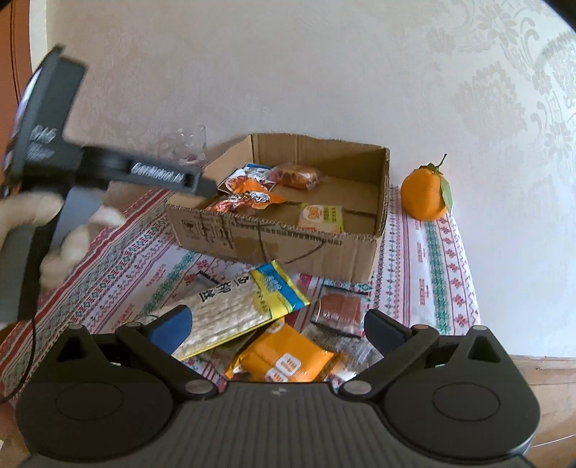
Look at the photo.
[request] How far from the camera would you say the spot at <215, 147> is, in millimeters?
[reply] The distance between the lens and the spot at <215, 147> is 521 mm.
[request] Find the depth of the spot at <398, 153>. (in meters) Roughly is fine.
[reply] Looking through the camera, the spot at <398, 153> is about 0.41 m away.
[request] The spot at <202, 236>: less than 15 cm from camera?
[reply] No
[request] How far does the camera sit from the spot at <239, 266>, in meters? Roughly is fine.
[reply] The distance between the lens and the spot at <239, 266> is 0.32 m.
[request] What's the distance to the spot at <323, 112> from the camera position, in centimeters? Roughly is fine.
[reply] In camera coordinates, the spot at <323, 112> has a depth of 41 cm.
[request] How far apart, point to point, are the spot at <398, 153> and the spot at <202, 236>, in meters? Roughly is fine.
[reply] Measured point to point, the spot at <398, 153> and the spot at <202, 236> are 0.35 m apart.
